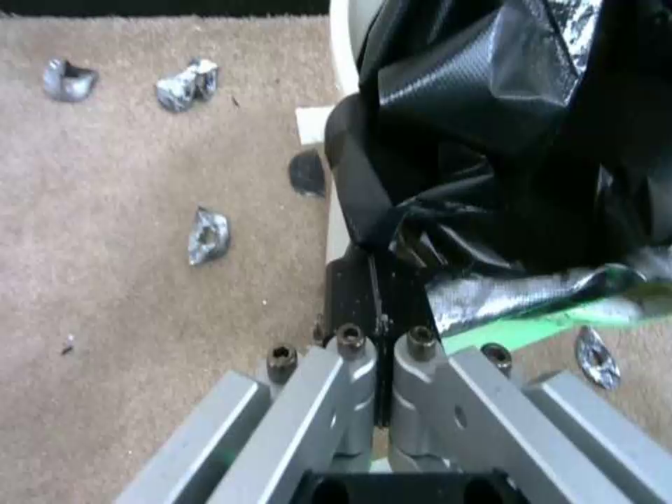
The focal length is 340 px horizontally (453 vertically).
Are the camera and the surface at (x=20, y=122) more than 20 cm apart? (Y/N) Y.
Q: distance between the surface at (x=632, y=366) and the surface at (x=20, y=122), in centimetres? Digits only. 86.6
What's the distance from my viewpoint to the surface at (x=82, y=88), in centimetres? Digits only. 47.7
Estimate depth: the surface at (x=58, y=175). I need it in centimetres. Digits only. 43.6
